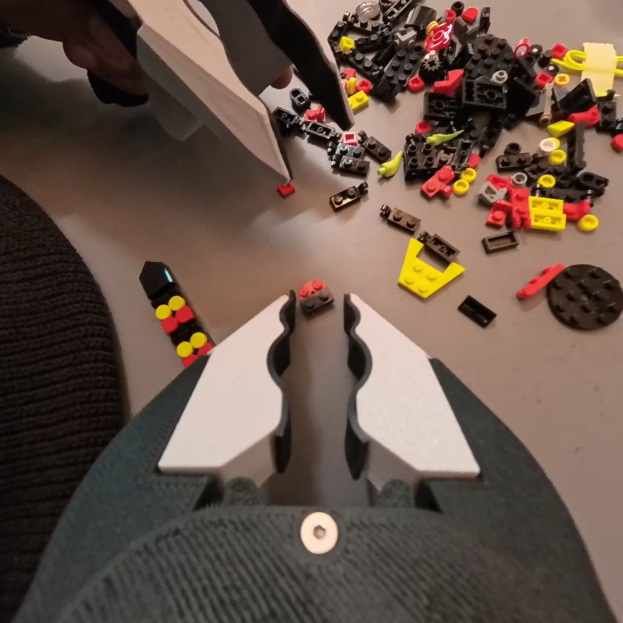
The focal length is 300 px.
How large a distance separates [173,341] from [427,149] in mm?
169

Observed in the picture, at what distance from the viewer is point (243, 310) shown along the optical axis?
0.167 metres

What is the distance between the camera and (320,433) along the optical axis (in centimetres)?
14.5

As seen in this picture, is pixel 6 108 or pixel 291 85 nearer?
pixel 291 85

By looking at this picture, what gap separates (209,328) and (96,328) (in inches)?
2.21

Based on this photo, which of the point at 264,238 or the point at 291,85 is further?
the point at 291,85

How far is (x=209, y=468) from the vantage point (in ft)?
0.206

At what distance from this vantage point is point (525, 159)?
0.529 feet

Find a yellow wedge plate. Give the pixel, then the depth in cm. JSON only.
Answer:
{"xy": [427, 270], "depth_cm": 15.5}

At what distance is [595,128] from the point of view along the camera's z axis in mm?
165

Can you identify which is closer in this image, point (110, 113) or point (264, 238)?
point (264, 238)

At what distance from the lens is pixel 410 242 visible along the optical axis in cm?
16.0

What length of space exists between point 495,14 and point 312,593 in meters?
0.295

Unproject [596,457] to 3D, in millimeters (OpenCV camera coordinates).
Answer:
(124, 64, 126)

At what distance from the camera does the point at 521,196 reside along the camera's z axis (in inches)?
6.04

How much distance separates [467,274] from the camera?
155 millimetres

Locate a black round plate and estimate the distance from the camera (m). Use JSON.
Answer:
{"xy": [584, 297], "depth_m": 0.142}

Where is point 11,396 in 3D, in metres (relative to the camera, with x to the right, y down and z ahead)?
(-0.131, 0.038, 0.136)

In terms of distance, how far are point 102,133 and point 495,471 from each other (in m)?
0.276
